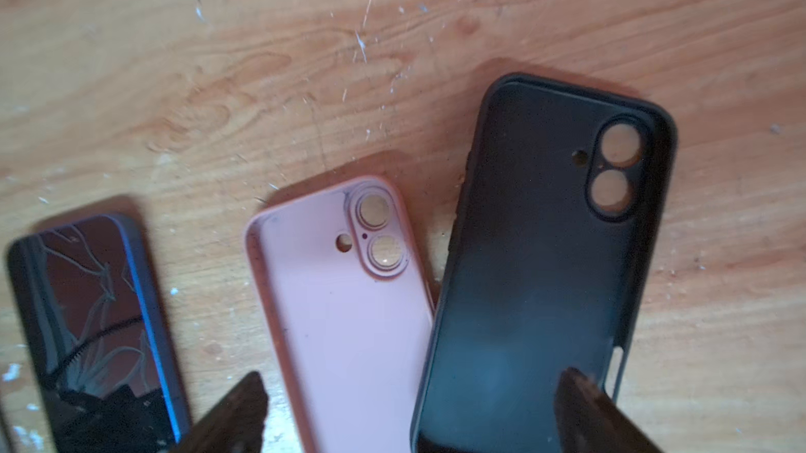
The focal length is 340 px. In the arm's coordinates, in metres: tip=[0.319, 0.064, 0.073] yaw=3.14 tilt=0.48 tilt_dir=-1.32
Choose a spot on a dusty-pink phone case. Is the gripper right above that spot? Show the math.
Dusty-pink phone case: pixel (347, 310)
Going straight down, the gripper lands at: (430, 324)
Offset right in the picture ≈ -0.038 m
Offset up in the picture ≈ 0.000 m
Picture right, in the arm's axes = (cos(yaw), sin(yaw)) = (cos(3.14), sin(3.14)) = (-1.000, 0.002)
Picture up, in the arm's axes = (-sin(yaw), cos(yaw)) = (-0.002, -1.000)
Move = offset right × picture right + offset up × picture up = -0.038 × (-1.000, 0.002) + 0.000 × (-0.002, -1.000) = (0.038, 0.000) m
Goal = tip + move = (0.319, 0.064) + (0.038, 0.000) = (0.357, 0.064) m
Distance to move = √(0.038² + 0.000²) = 0.038 m
Lined up (within 0.02 m)? 0.038 ≥ 0.02, so no
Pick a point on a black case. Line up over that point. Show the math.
Black case: pixel (549, 262)
Going straight down, the gripper lands at: (430, 324)
Offset right in the picture ≈ 0.049 m
Offset up in the picture ≈ 0.024 m
Picture right, in the arm's axes = (cos(yaw), sin(yaw)) = (cos(3.14), sin(3.14)) = (-1.000, 0.002)
Picture up, in the arm's axes = (-sin(yaw), cos(yaw)) = (-0.002, -1.000)
Move = offset right × picture right + offset up × picture up = 0.049 × (-1.000, 0.002) + 0.024 × (-0.002, -1.000) = (-0.049, -0.024) m
Goal = tip + move = (0.319, 0.064) + (-0.049, -0.024) = (0.270, 0.040) m
Distance to move = √((-0.049)² + (-0.024)²) = 0.055 m
Already lined up (within 0.02 m)? 0.055 ≥ 0.02, so no
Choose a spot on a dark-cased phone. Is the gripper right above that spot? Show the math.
Dark-cased phone: pixel (80, 267)
Going straight down, the gripper lands at: (430, 324)
Offset right in the picture ≈ -0.169 m
Offset up in the picture ≈ 0.016 m
Picture right, in the arm's axes = (cos(yaw), sin(yaw)) = (cos(3.14), sin(3.14)) = (-1.000, 0.002)
Picture up, in the arm's axes = (-sin(yaw), cos(yaw)) = (-0.002, -1.000)
Move = offset right × picture right + offset up × picture up = -0.169 × (-1.000, 0.002) + 0.016 × (-0.002, -1.000) = (0.169, -0.016) m
Goal = tip + move = (0.319, 0.064) + (0.169, -0.016) = (0.488, 0.048) m
Distance to move = √(0.169² + (-0.016)²) = 0.170 m
Lined up (within 0.02 m)? 0.170 ≥ 0.02, so no
